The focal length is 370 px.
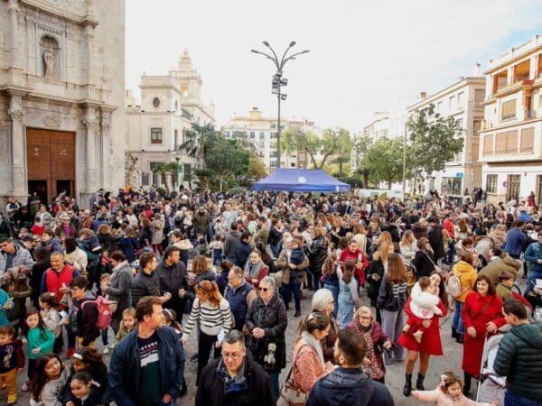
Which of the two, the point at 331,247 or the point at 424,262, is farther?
the point at 331,247

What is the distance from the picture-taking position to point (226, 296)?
5145mm

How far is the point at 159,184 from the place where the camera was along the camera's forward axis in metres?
42.7

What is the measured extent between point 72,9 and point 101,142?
728 centimetres

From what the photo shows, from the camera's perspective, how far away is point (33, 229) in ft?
33.6

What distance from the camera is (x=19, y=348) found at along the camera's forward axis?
4.60 metres

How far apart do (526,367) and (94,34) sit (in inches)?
983

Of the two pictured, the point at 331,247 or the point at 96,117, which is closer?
the point at 331,247

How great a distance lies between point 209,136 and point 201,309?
126 ft

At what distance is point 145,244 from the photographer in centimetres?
1027

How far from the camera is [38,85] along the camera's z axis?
753 inches

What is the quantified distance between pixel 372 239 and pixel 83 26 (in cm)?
2023

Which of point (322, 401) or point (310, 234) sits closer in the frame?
point (322, 401)

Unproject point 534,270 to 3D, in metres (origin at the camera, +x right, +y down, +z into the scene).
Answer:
(4.99, 1.28, 7.08)

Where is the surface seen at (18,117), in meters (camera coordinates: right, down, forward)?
(-12.21, -4.13, 18.06)

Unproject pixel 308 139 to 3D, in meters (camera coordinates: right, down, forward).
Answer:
(5.84, -9.92, 58.16)

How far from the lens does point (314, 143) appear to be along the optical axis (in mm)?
57562

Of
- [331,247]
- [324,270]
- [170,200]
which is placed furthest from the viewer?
[170,200]

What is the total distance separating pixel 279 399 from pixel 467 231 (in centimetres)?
880

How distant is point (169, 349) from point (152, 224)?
7.52 m

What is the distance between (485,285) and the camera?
4559 millimetres

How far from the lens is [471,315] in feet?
15.2

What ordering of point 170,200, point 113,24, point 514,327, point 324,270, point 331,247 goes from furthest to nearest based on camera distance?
point 113,24 > point 170,200 > point 331,247 > point 324,270 > point 514,327
